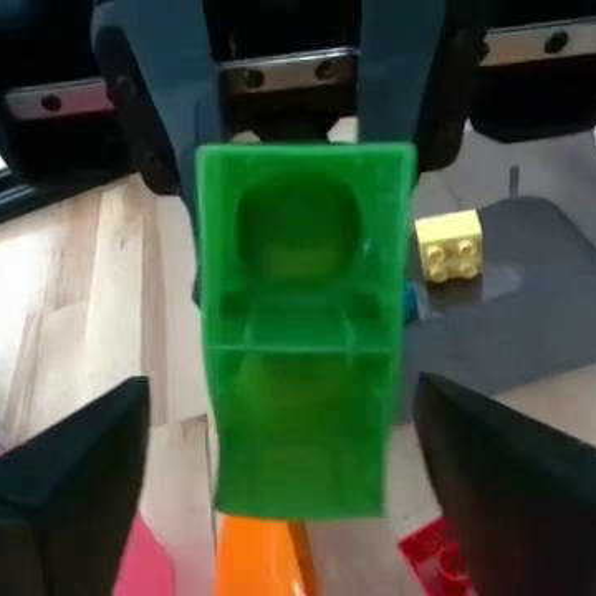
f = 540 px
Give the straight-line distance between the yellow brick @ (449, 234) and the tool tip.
Approximately 20.8 centimeters

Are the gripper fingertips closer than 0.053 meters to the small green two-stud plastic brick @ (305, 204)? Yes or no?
Yes

